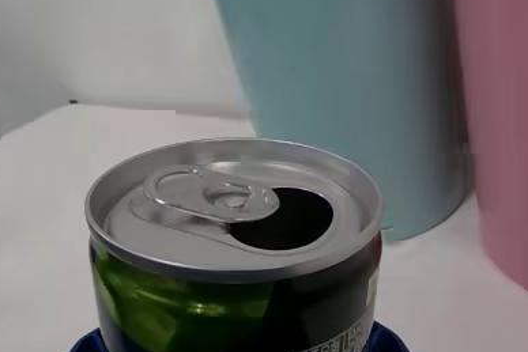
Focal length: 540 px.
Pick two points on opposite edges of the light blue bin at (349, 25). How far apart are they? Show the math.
True size ≈ 13.1 cm
Edges: (248, 99), (449, 43)
Size in pixels = √((449 − 248)² + (99 − 43)²) = 209 px
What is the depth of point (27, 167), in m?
0.69
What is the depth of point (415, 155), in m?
0.34
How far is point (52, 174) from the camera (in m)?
0.65
